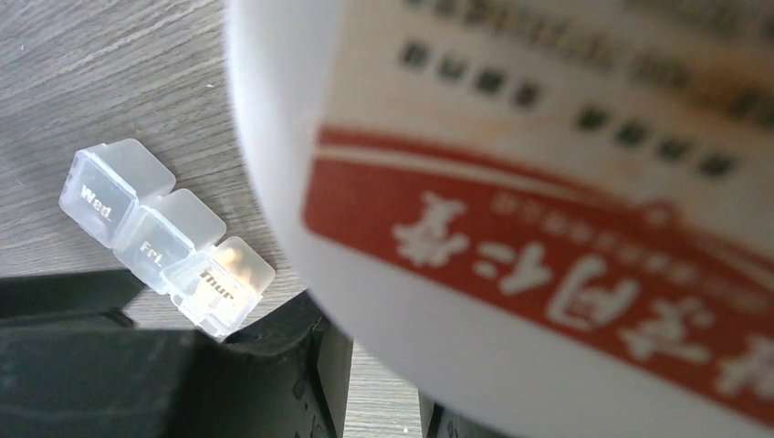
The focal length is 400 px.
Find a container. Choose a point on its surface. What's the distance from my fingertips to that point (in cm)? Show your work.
Where the fingertips would meet: pixel (381, 265), depth ~ 14.9 cm
Container: pixel (164, 237), depth ~ 15.3 cm
Forward = object depth - fingertip depth = 15.3 - 14.9 = 0.4 cm
Right of the fingertips ~ -8.5 cm
Down from the fingertips ~ -1.0 cm
Distance = sqrt(forward**2 + right**2 + down**2) = sqrt(0.4**2 + (-8.5)**2 + (-1.0)**2) = 8.6 cm
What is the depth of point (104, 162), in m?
0.146
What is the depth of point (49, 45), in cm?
15.5
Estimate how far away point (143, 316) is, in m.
0.221
